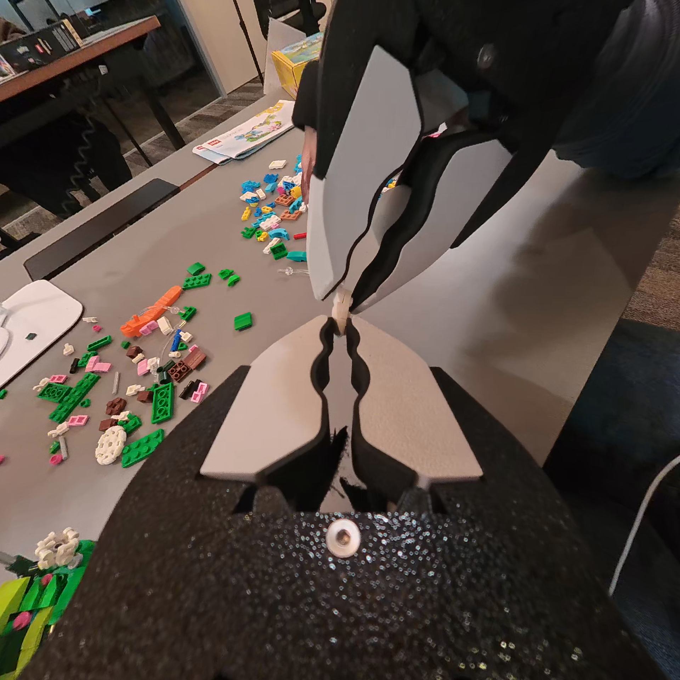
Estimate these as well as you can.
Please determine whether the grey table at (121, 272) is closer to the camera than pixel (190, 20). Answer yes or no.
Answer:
Yes.
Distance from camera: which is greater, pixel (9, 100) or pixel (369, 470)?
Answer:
Pixel (9, 100).
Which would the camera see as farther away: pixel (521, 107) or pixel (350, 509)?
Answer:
Pixel (350, 509).
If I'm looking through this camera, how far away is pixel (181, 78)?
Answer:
124.3 inches.
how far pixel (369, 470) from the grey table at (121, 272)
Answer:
17.1 inches.
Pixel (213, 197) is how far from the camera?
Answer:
17.1 inches.
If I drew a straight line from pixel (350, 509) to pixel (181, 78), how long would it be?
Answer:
180.4 inches.
